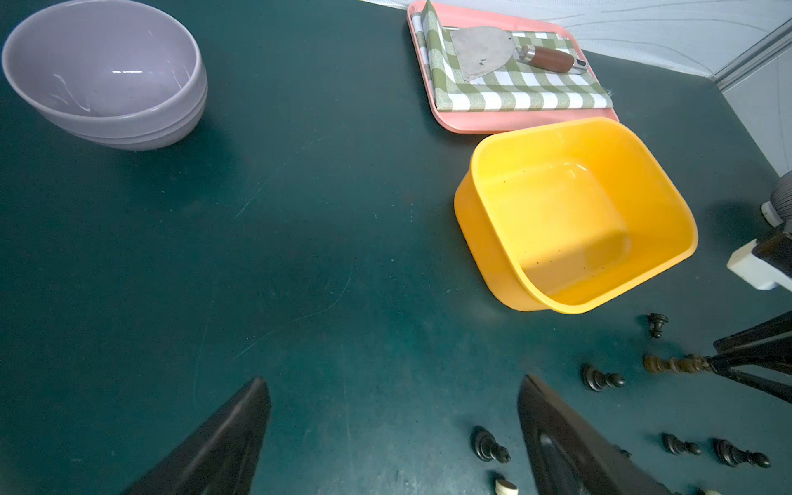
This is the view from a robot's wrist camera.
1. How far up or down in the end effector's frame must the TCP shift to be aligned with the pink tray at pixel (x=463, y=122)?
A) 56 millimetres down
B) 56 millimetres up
B
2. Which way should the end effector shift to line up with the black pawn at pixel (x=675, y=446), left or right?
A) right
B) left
A
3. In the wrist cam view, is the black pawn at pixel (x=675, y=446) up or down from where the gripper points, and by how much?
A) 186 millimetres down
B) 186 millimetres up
A
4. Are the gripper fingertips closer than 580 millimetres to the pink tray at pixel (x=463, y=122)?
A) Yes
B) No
A
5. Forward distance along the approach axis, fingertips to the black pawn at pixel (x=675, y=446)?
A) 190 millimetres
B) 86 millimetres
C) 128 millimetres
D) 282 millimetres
B
